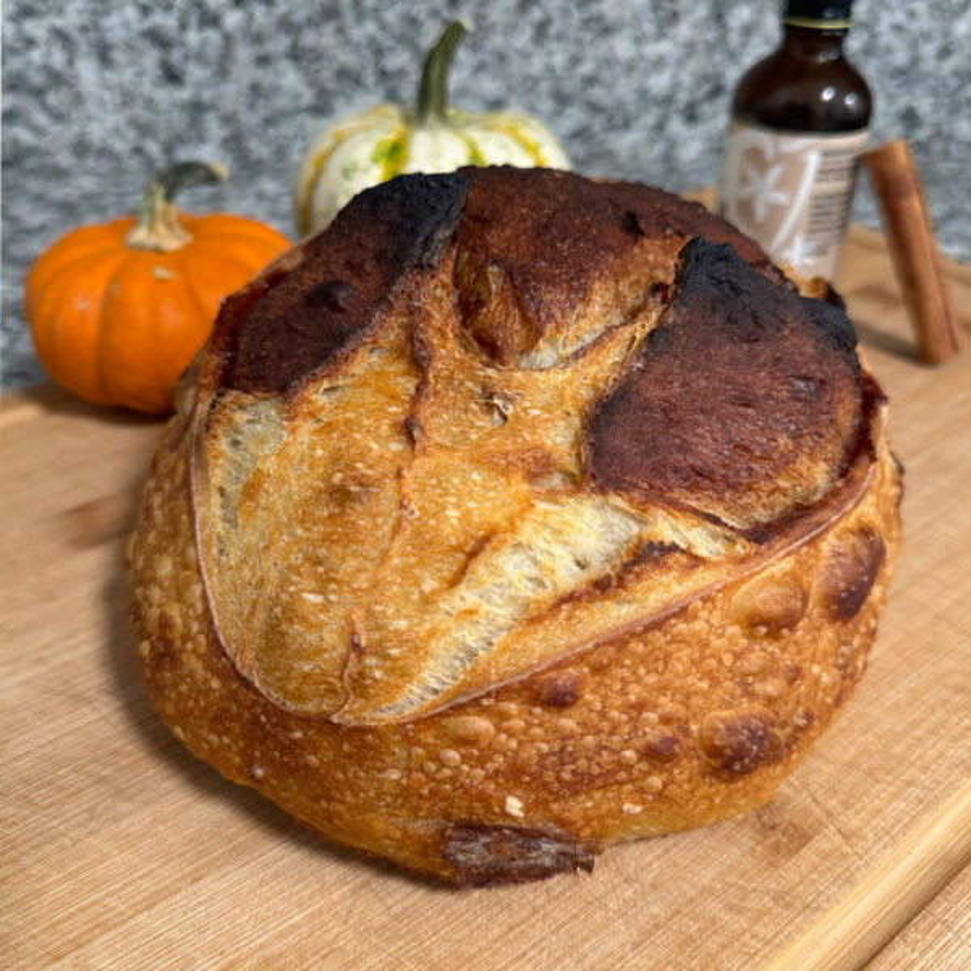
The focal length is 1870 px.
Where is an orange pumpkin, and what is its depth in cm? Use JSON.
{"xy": [139, 292], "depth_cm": 55.5}
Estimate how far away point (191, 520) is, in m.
0.448
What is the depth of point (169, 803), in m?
0.447
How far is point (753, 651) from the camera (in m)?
0.427
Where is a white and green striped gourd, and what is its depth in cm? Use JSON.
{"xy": [413, 141], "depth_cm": 62.3}
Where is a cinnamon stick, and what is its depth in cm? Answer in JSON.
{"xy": [915, 250], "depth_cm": 62.5}
